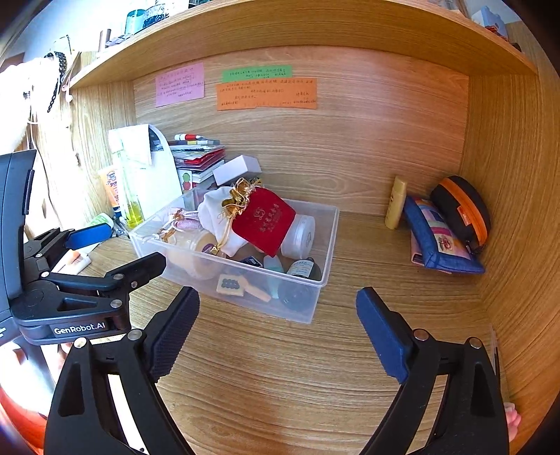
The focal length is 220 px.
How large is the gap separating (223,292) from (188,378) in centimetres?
10.8

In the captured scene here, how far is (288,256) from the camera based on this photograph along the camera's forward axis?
28.6 cm

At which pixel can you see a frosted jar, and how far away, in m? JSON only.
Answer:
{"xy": [299, 237], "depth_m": 0.271}

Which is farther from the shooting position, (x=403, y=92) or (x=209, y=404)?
(x=403, y=92)

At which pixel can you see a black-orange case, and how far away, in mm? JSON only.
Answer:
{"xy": [461, 210], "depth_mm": 238}

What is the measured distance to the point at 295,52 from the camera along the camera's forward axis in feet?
0.967

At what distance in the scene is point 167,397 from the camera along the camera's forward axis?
0.466ft

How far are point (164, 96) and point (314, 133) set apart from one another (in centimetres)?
36.8

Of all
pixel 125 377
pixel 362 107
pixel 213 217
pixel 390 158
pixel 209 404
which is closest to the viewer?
pixel 125 377

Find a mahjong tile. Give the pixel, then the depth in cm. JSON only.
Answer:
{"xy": [230, 285], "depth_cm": 22.6}

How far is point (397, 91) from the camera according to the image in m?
0.287

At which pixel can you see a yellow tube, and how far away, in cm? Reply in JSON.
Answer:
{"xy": [395, 203], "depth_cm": 35.6}

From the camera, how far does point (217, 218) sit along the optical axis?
0.241 meters

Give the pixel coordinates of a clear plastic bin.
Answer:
[329, 224]

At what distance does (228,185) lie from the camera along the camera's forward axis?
1.323ft

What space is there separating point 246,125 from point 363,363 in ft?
1.455

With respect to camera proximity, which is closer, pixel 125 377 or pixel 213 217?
pixel 125 377

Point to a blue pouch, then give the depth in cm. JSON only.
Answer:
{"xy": [441, 242], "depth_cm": 24.6}

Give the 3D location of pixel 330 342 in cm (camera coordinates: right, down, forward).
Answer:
(5.7, 11.6, 20.4)

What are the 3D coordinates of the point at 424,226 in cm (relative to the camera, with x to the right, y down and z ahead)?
(23.2, -1.0, 28.4)

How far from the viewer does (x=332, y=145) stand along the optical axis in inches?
15.10

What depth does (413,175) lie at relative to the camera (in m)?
0.362

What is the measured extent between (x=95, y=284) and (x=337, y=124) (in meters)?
0.418
